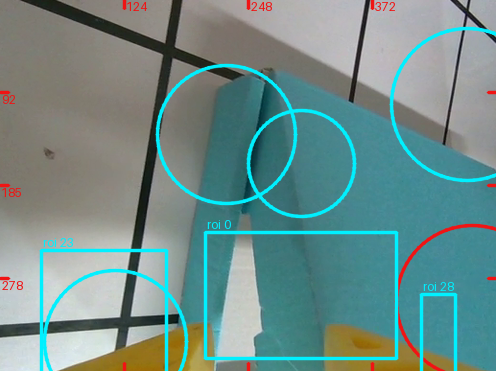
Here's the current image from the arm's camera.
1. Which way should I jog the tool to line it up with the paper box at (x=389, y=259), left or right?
Right
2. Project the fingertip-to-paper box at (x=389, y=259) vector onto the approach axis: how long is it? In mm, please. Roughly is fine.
~62 millimeters
